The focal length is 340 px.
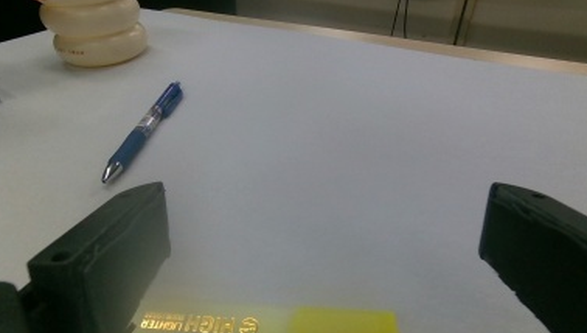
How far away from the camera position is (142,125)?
0.262 meters

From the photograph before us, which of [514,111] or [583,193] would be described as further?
[514,111]

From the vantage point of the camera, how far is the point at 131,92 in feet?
1.088

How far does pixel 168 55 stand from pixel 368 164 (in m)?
0.304

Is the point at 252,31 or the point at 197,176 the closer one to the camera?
the point at 197,176

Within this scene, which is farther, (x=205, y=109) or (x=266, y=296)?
(x=205, y=109)

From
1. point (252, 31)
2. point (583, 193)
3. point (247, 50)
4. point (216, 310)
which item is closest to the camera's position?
point (216, 310)

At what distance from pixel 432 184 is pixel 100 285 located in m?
0.194

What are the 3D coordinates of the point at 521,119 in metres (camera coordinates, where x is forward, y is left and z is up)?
(0.268, -0.181, 0.038)

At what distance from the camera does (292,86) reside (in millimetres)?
329

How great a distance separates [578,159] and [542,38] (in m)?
1.312

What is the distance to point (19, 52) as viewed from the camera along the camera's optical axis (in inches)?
17.44

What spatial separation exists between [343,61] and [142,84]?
215mm

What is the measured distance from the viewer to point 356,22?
1461 mm

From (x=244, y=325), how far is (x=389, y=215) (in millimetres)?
101

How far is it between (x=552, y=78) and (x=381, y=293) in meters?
0.299

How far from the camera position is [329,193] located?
20.7 cm

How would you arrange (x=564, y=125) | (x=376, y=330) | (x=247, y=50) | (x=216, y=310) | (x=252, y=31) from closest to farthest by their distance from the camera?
(x=376, y=330), (x=216, y=310), (x=564, y=125), (x=247, y=50), (x=252, y=31)

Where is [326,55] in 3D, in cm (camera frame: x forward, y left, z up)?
(38.9, -3.8, 12.7)

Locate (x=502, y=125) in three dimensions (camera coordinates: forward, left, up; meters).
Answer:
(0.261, -0.162, 0.032)

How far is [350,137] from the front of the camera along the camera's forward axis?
25.6 cm

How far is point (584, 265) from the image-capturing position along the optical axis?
0.063 meters

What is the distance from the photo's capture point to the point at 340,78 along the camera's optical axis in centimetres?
34.0
